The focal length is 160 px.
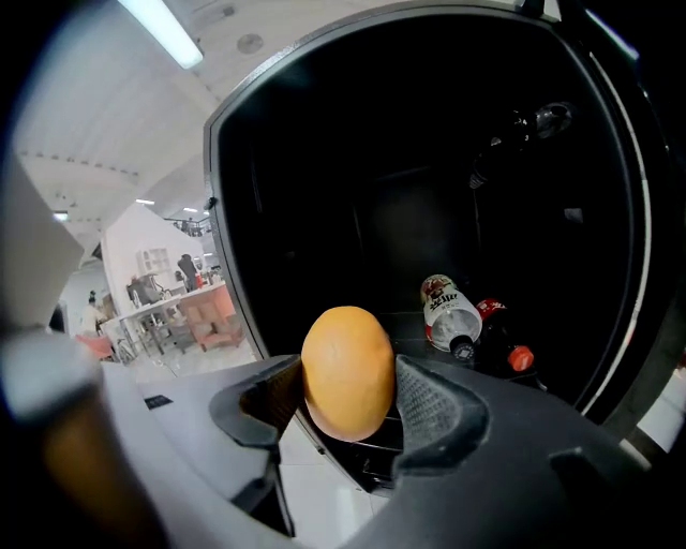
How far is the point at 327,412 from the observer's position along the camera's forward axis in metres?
0.08

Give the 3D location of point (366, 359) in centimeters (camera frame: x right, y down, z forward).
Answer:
(1.2, 4.5, 8.2)

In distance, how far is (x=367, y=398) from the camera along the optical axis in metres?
0.08

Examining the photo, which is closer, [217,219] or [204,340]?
[217,219]

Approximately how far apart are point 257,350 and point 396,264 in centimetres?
35.3

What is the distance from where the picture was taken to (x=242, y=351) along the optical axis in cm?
172.7

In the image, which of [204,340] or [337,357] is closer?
[337,357]

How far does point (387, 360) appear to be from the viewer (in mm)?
86

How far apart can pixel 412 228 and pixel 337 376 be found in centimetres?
36.9

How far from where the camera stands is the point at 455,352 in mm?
170

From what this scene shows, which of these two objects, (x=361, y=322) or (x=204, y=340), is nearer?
(x=361, y=322)

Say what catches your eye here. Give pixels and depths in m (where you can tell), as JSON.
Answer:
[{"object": "orange fruit", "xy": [345, 366], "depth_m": 0.080}, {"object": "dark bottle", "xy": [504, 338]}, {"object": "open black fridge", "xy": [429, 194], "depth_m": 0.323}]

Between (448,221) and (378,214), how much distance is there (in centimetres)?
16.6

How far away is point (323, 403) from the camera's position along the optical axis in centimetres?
7.9

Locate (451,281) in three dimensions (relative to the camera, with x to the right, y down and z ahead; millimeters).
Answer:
(235, 10, 317)

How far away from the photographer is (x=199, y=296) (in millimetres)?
1599

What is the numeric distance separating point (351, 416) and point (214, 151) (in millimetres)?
259

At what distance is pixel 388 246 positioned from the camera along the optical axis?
0.40 m
